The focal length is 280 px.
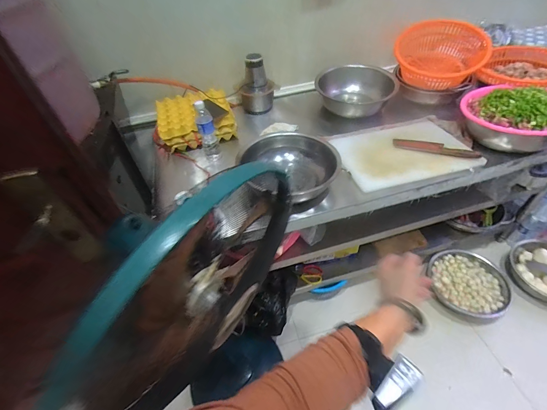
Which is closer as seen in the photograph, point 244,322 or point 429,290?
point 244,322

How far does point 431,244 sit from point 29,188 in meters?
1.747

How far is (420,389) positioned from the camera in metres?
1.199

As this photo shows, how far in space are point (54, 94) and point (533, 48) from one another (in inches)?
78.50

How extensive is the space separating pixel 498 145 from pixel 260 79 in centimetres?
99.6

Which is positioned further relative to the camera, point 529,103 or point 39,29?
point 529,103

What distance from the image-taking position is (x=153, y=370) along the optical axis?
44.1 centimetres

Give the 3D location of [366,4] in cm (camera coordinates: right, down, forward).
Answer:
(44.0, -95.4, 134.2)

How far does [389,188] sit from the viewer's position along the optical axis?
96.3 cm

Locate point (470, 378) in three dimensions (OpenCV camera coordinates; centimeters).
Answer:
(86.6, 76.1, 124.0)

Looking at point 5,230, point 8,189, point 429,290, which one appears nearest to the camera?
point 8,189

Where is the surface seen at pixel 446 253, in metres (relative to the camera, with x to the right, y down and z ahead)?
(0.965, 0.268, 1.574)

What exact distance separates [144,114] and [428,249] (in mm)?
1672

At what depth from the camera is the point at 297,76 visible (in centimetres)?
148.1

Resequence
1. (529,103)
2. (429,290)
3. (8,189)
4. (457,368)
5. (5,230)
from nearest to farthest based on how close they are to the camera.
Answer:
(8,189) < (5,230) < (529,103) < (457,368) < (429,290)

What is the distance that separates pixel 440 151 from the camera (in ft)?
3.388

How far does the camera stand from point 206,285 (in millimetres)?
458

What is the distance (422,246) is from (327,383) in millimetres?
1478

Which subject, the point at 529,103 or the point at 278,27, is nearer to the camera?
the point at 529,103

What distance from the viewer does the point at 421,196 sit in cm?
96.5

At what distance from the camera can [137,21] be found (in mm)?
1137

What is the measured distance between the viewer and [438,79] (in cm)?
125.8

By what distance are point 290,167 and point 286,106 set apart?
545mm
